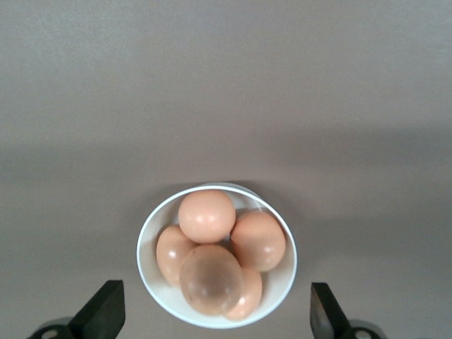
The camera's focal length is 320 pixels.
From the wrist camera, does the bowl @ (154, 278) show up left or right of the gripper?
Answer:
left
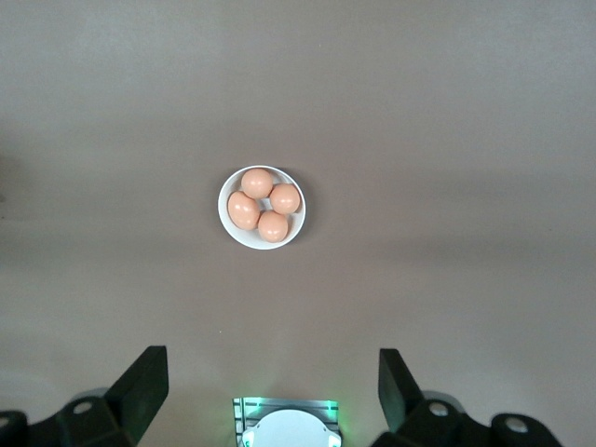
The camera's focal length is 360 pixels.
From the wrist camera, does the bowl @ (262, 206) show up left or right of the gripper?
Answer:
left
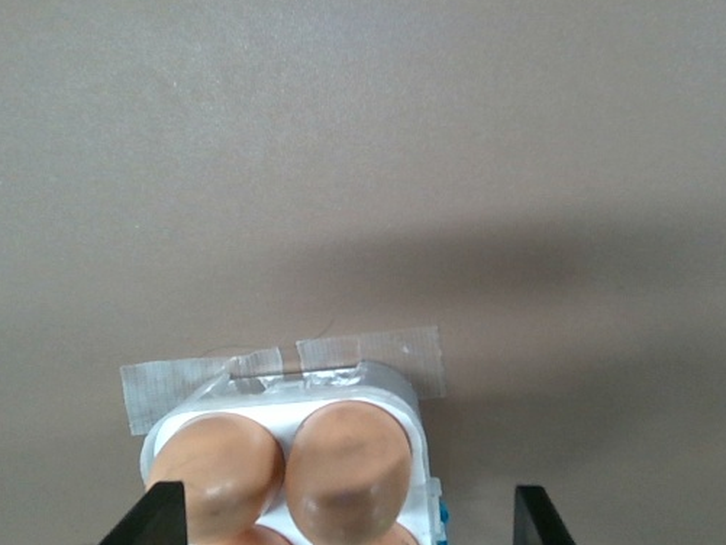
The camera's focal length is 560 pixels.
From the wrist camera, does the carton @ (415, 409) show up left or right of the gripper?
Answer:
right
